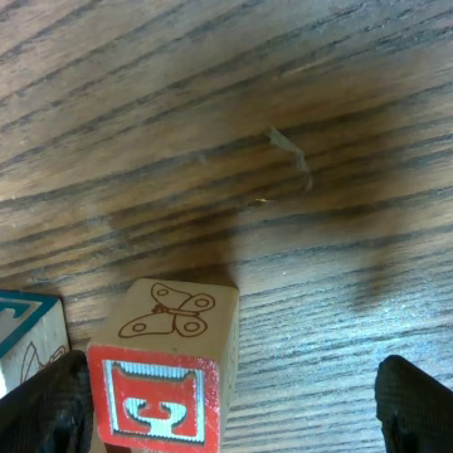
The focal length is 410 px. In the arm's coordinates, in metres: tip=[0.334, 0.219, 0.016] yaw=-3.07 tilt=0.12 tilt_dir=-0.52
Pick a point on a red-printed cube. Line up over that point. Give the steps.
Red-printed cube: at (160, 384)
Going straight down, the gripper lands at: (245, 361)
Error right in the picture ≈ -0.016 m
Error up in the picture ≈ 0.003 m
Picture right, in the arm's axes = (cos(yaw), sin(yaw)) = (cos(-3.07), sin(-3.07)) = (-0.997, -0.072)
Picture up, in the arm's axes = (-sin(yaw), cos(yaw)) = (0.072, -0.997)
Move = error right × picture right + error up × picture up = -0.016 × (-0.997, -0.072) + 0.003 × (0.072, -0.997) = (0.016, -0.002) m
Goal = tip + move = (0.334, 0.219) + (0.016, -0.002) = (0.350, 0.217) m
Distance to move = √(0.016² + (-0.002)²) = 0.016 m
Already lined up (within 0.02 m)? 0.016 < 0.02, so yes
